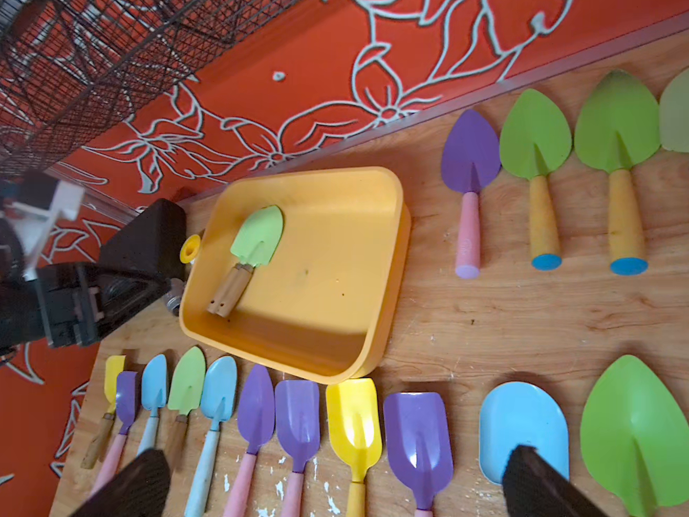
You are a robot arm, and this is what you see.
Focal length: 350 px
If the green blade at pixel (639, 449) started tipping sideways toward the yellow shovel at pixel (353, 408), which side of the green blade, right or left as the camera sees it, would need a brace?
left
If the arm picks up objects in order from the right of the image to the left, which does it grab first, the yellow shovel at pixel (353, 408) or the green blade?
the green blade
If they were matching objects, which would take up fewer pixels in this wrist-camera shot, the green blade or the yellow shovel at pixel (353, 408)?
the yellow shovel
